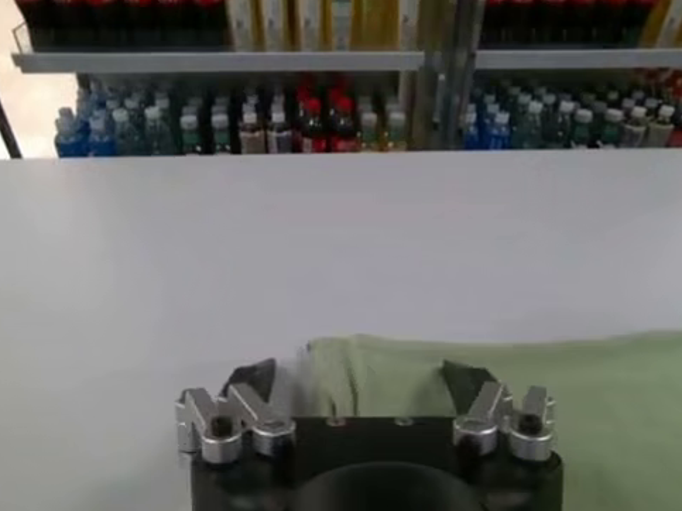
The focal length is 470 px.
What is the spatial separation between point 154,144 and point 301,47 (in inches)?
16.35

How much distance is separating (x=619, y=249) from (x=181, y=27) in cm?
98.2

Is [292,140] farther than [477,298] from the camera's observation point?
Yes

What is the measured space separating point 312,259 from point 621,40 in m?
1.169

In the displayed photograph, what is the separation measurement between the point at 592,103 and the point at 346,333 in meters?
1.273

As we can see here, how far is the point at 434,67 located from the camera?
101.4 centimetres

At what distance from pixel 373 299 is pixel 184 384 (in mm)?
112

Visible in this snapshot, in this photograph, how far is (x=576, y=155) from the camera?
0.432 m

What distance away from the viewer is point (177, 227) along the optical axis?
32.3cm

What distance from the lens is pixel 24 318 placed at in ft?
0.818

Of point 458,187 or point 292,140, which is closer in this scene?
point 458,187

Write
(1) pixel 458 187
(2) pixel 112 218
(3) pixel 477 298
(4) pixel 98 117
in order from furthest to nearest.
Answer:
1. (4) pixel 98 117
2. (1) pixel 458 187
3. (2) pixel 112 218
4. (3) pixel 477 298

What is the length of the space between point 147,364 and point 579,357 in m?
0.217

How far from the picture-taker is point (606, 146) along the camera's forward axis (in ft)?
3.960

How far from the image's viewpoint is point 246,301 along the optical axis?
0.266m

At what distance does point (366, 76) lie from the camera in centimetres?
125.6

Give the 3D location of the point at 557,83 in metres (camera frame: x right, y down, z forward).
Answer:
(0.620, -0.492, 1.349)

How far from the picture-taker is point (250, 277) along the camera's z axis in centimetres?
28.3

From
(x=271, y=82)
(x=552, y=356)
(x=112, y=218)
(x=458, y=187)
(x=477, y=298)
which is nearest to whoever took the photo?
(x=552, y=356)

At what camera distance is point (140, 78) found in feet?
4.052

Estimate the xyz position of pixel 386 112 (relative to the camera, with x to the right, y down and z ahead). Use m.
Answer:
(0.112, -0.358, 1.174)

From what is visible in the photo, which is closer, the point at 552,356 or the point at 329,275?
the point at 552,356

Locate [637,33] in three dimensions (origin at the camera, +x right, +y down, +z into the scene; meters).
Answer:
(0.695, -0.521, 1.104)
